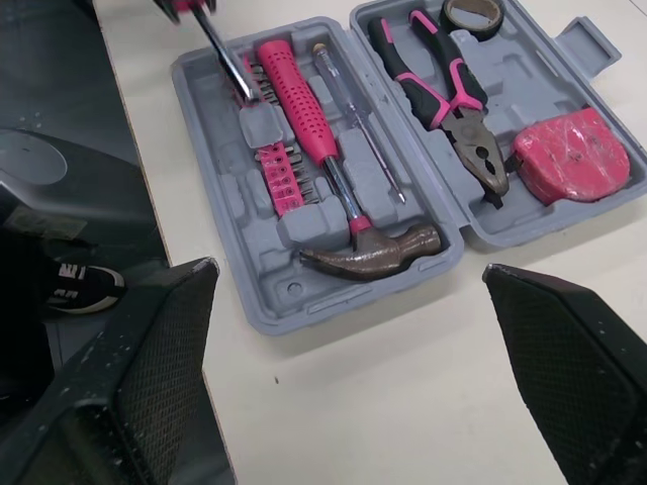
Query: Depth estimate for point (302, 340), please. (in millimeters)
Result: 212 mm
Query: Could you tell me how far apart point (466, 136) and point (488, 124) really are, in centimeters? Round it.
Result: 2 cm
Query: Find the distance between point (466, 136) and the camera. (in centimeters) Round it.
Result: 24 cm
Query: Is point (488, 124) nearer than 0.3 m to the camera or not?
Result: yes
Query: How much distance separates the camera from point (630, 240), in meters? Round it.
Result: 0.23 m
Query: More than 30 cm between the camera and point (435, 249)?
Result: no
